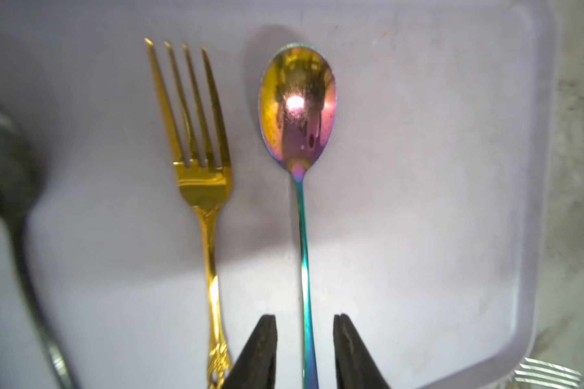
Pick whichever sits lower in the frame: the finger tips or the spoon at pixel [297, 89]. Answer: the finger tips
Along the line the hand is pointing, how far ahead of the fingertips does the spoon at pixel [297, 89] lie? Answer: approximately 4.5 centimeters
